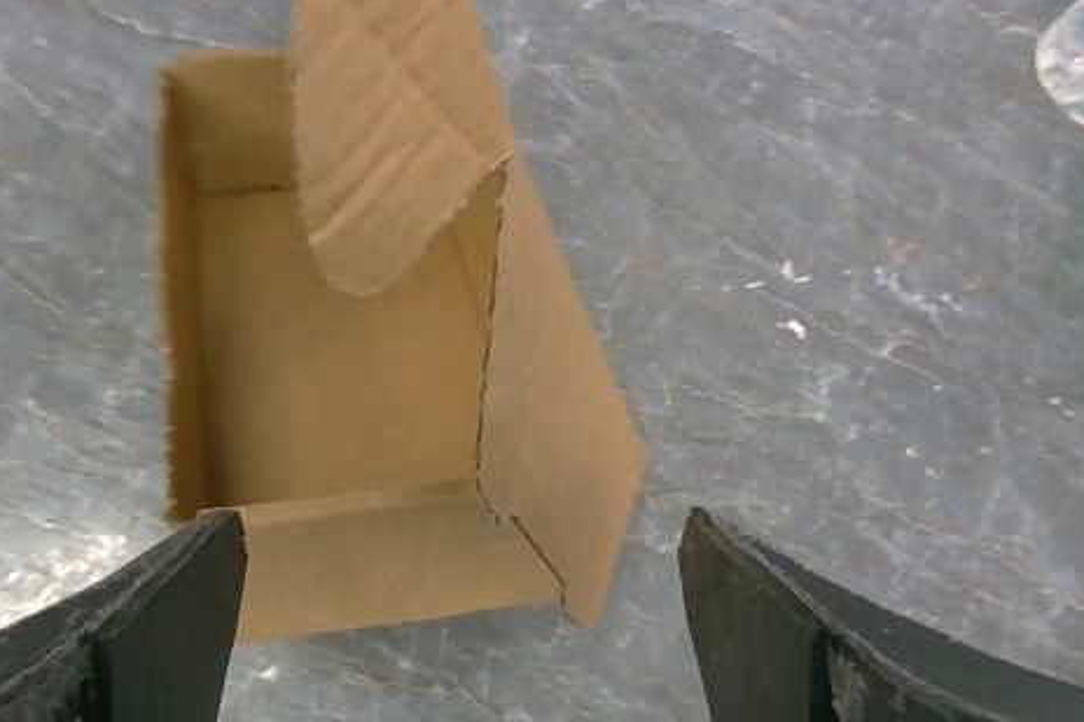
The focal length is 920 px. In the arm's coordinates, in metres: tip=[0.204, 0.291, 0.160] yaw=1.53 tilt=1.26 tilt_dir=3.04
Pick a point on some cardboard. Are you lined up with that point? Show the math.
Cardboard: at (395, 393)
Where the gripper would land if it went straight down: (361, 653)
Gap right in the image ≈ 0.008 m
Gap up in the image ≈ 0.083 m
Image right, in the arm's axes = (cos(yaw), sin(yaw)) = (cos(1.53), sin(1.53)) = (0.041, 0.999)
Image up, in the arm's axes = (-sin(yaw), cos(yaw)) = (-0.999, 0.041)
Move = gap right · image right + gap up · image up = 0.008 · (0.041, 0.999) + 0.083 · (-0.999, 0.041) = (-0.083, 0.011) m
Target = tip + move = (0.204, 0.291) + (-0.083, 0.011) = (0.121, 0.302) m
Distance to move = √((-0.083)² + 0.011²) = 0.084 m
Lined up (within 0.02 m)? 0.084 ≥ 0.02, so no
